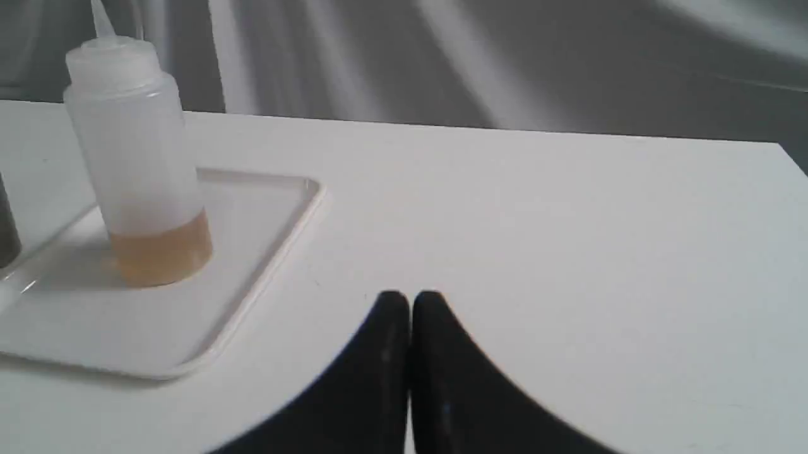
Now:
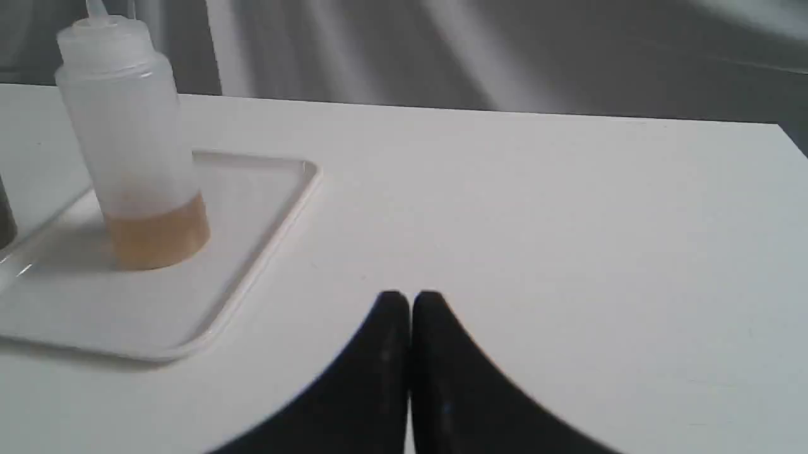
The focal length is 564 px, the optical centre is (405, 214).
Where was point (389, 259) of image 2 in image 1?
[391, 277]
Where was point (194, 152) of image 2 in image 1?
[199, 170]
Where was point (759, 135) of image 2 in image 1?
[756, 153]
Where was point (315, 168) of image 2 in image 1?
[318, 185]
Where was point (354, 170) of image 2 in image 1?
[356, 187]
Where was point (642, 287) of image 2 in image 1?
[644, 306]
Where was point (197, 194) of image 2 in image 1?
[201, 211]
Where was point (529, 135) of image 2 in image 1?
[531, 153]
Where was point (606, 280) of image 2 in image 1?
[607, 298]
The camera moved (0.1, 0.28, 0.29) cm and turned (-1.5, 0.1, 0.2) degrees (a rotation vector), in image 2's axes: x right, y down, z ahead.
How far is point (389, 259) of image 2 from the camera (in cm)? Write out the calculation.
Same point in image 1: (391, 277)
Lens distortion: small
Corrected for the turn = (391, 277) rotated by (1.5, -0.1, -0.2) degrees = (390, 262)
Parallax in y = 262 - 259 = 3 px, too small to triangulate
Depth by eye: about 45.2 cm
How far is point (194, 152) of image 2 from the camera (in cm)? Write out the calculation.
Same point in image 1: (199, 170)
Lens distortion: small
Corrected for the turn = (199, 170) rotated by (1.5, -0.1, -0.2) degrees = (197, 156)
Parallax in y = 156 - 152 = 4 px, too small to triangulate
Depth by eye: about 60.2 cm
